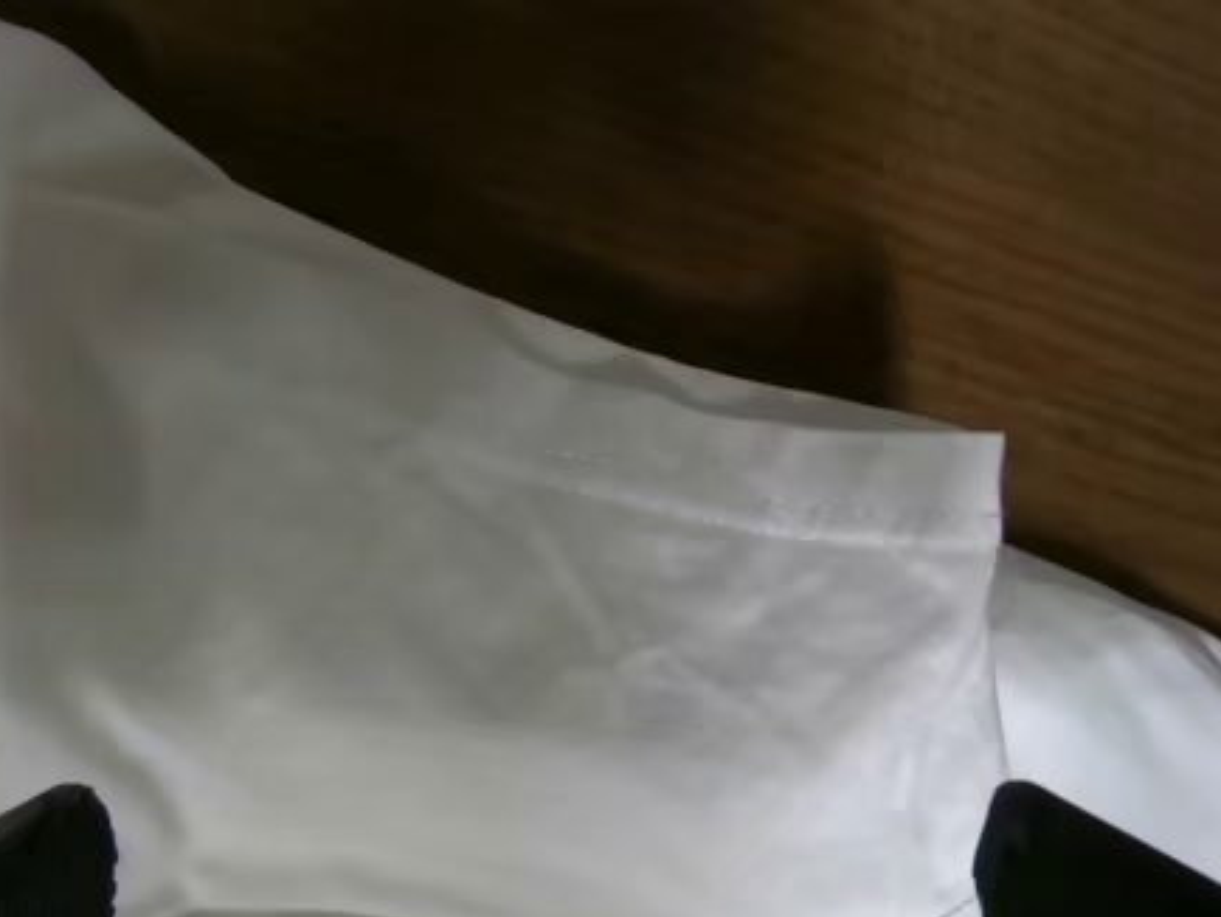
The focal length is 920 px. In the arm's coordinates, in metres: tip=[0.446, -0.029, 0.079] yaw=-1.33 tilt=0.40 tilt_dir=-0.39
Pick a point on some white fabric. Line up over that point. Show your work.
White fabric: at (502, 645)
Where the gripper would land: (425, 641)
Gap right in the picture ≈ 0.014 m
Gap up in the picture ≈ -0.001 m
Picture right, in the arm's axes = (cos(yaw), sin(yaw)) = (cos(-1.33), sin(-1.33)) = (0.238, -0.971)
Picture up, in the arm's axes = (-sin(yaw), cos(yaw)) = (0.971, 0.238)
Move = gap right * picture right + gap up * picture up = 0.014 * (0.238, -0.971) + (-0.001) * (0.971, 0.238) = (0.002, -0.014) m
Goal = tip + move = (0.446, -0.029) + (0.002, -0.014) = (0.448, -0.043) m
Length of the move = sqrt(0.002^2 + (-0.014)^2) = 0.014 m
Lined up before moving (within 0.02 m)? 0.014 < 0.02, so yes
